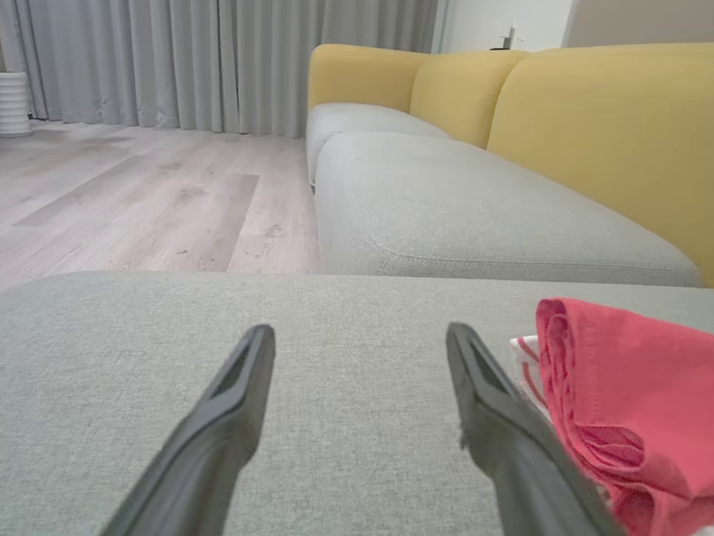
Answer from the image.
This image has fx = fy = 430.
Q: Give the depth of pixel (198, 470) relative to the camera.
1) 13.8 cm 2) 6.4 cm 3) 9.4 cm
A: 2
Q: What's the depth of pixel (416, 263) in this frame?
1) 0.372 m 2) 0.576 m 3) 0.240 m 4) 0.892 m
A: 2
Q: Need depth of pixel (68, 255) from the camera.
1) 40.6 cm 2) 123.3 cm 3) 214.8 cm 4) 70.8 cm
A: 2
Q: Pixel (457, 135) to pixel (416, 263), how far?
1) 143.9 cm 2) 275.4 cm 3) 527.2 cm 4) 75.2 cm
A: 1
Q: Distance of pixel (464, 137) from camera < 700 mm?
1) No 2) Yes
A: 1
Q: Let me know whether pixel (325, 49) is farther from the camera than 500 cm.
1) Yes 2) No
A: 2
